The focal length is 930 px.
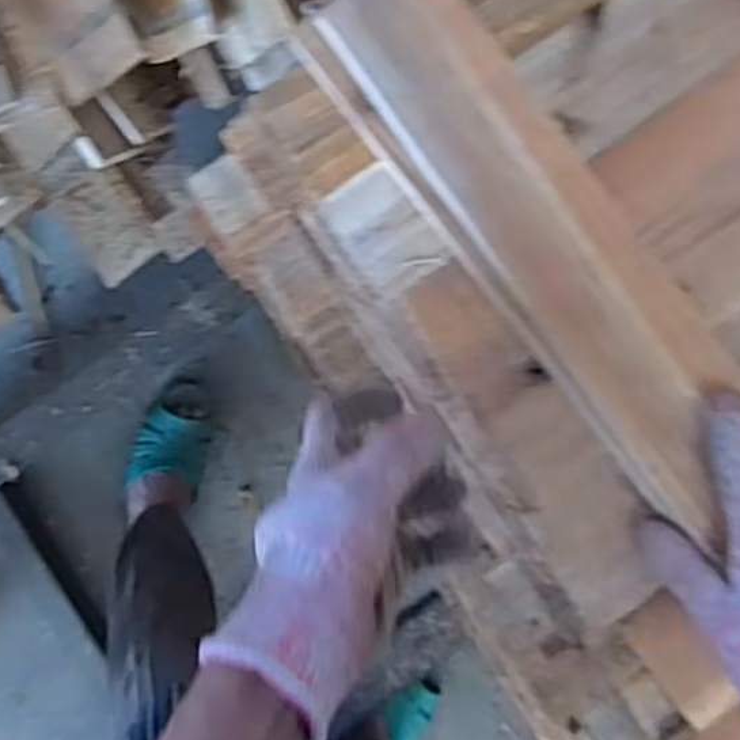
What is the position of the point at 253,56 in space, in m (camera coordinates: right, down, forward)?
(-0.096, -0.258, 0.727)

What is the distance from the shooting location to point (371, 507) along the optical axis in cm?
41.6

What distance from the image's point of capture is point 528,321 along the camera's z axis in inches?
21.04

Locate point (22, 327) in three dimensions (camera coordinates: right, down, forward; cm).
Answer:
(-46.3, -5.6, 118.3)

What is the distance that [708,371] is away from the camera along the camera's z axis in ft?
1.76

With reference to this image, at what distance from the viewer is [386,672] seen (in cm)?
114.5

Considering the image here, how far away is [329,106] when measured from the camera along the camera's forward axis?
53.3 cm

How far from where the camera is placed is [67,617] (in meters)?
1.15

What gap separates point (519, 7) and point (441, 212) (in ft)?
0.45

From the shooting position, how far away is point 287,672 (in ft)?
1.29

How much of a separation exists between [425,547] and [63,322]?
82.8 cm

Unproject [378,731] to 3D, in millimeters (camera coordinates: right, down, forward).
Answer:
(-2, 425, 1227)

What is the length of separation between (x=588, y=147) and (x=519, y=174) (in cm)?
6.1

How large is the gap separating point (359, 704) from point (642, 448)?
2.333 feet

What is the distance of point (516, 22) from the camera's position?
54.5cm

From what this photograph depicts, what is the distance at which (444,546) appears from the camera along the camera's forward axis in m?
0.51
